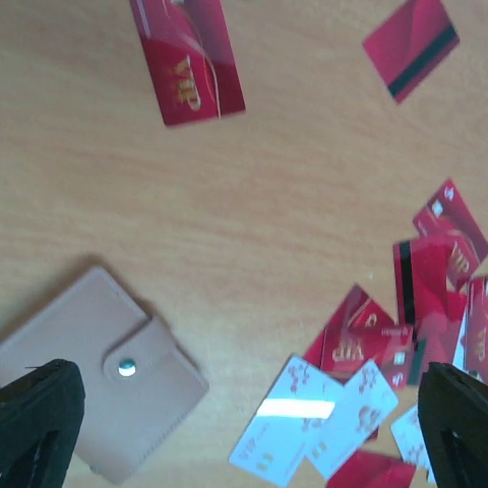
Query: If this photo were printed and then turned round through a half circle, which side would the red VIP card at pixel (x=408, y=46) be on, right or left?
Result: Left.
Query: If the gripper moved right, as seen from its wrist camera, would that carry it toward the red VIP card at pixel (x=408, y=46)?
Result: Yes.
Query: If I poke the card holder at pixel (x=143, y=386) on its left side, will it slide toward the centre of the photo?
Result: Yes.
